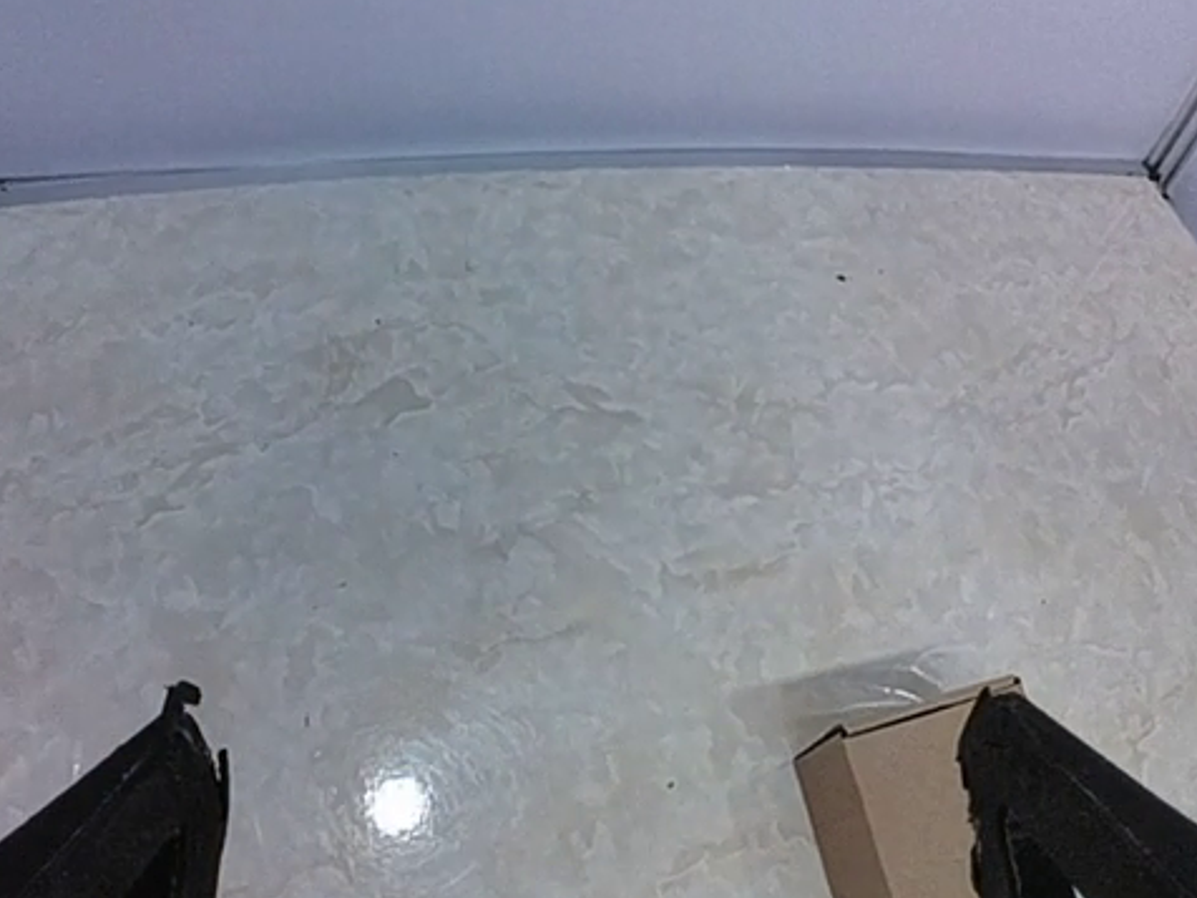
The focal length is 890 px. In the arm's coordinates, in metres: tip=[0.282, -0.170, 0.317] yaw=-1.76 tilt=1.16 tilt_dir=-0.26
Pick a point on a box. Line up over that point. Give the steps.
Box: pixel (881, 781)
Where the gripper would land: (475, 896)
Error right in the picture ≈ 0.171 m
Error up in the picture ≈ 0.040 m
Picture right, in the arm's axes = (cos(yaw), sin(yaw)) = (cos(-1.76), sin(-1.76)) = (-0.188, -0.982)
Picture up, in the arm's axes = (-sin(yaw), cos(yaw)) = (0.982, -0.188)
Move = error right × picture right + error up × picture up = 0.171 × (-0.188, -0.982) + 0.040 × (0.982, -0.188) = (0.007, -0.175) m
Target = tip + move = (0.282, -0.170) + (0.007, -0.175) = (0.289, -0.345) m
Distance to move = √(0.007² + (-0.175)²) = 0.175 m
Lined up before the move (within 0.02 m)? 0.175 ≥ 0.02, so no
